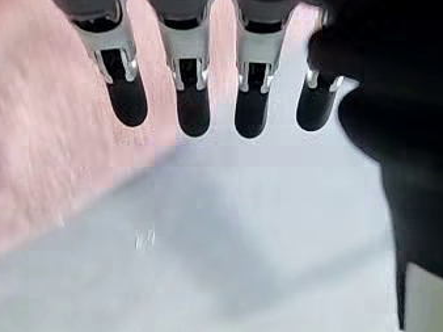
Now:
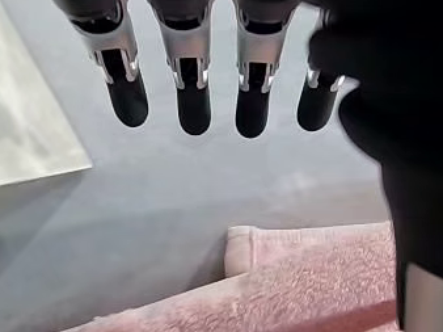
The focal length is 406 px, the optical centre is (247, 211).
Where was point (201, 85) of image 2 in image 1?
on the gripper
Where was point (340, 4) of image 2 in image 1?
on the gripper
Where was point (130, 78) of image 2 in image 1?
on the gripper
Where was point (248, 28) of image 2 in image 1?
on the gripper
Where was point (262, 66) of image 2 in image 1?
on the gripper
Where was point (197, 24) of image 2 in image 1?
on the gripper
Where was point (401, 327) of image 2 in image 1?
on the gripper
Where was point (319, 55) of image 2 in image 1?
on the gripper
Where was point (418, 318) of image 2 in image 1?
on the gripper
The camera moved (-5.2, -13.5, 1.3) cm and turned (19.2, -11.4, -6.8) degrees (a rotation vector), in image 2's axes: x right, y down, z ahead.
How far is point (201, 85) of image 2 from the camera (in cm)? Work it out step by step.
In image 1: it moves with the camera, so can't triangulate
Estimated depth ≈ 17.2 cm
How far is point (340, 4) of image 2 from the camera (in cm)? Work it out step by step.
In image 1: it moves with the camera, so can't triangulate
Estimated depth ≈ 5.8 cm
